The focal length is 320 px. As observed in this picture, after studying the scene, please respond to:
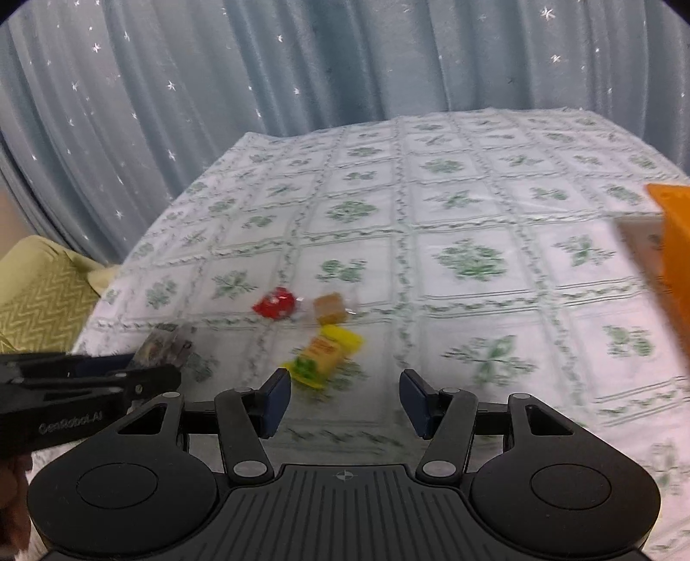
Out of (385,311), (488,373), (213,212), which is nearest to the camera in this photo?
(488,373)

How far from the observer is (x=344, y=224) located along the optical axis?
0.980ft

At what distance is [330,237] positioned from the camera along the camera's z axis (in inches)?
11.42

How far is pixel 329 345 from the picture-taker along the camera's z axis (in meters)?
0.20

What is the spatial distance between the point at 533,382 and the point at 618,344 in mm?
68

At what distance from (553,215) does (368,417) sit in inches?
9.17

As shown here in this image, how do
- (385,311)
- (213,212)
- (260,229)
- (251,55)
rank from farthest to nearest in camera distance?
(251,55) → (213,212) → (260,229) → (385,311)

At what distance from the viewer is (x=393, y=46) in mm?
454

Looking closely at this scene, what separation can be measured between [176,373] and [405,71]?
602 mm

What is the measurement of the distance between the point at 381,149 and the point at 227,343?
0.34 m

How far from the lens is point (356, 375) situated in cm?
18.7

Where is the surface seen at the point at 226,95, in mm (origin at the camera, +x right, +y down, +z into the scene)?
(-256, -447, 574)

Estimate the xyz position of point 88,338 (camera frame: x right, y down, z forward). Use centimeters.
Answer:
(-29.8, 4.7, 29.0)

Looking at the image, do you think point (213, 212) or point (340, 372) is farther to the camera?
point (213, 212)

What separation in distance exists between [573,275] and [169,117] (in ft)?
2.73

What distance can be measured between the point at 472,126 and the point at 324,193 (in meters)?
0.29

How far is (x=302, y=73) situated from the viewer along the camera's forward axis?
0.55 metres

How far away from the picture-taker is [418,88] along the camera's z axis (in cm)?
50.8

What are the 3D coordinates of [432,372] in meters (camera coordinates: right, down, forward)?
(0.050, 0.042, 0.176)

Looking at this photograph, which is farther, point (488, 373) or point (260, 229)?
point (260, 229)

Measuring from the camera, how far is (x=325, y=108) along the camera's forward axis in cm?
61.6

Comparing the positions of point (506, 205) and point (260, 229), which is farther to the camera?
point (260, 229)

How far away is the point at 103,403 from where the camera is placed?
112 mm
